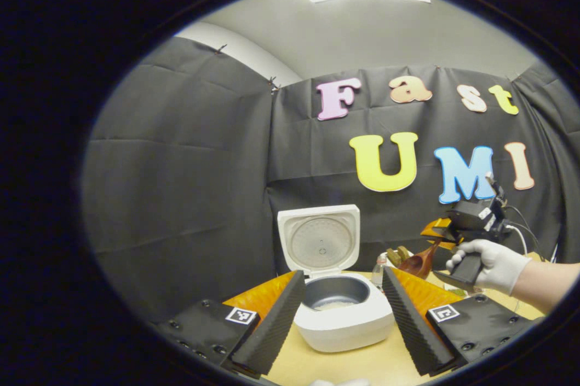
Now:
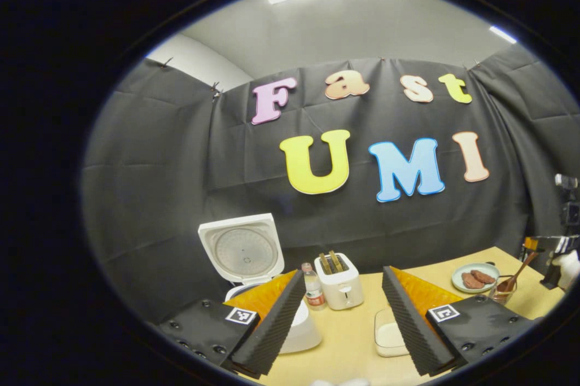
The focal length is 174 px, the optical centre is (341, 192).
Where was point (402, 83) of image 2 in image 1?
[459, 92]
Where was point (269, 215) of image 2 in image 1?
[354, 206]
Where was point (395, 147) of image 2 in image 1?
[457, 152]
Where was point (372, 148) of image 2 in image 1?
[437, 152]
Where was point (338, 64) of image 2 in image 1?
[398, 69]
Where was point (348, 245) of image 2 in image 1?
[409, 243]
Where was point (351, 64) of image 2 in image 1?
[411, 70]
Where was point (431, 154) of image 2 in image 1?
[487, 161]
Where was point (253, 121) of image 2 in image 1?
[319, 117]
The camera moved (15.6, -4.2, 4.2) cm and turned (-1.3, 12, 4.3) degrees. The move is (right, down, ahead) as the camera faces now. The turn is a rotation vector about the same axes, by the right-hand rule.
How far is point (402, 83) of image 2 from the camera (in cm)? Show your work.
Same point in image 1: (459, 92)
Lens distortion: too large to triangulate
Depth ≈ 80.2 cm
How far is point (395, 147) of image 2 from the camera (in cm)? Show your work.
Same point in image 1: (457, 152)
Lens distortion: too large to triangulate
Depth ≈ 81.7 cm
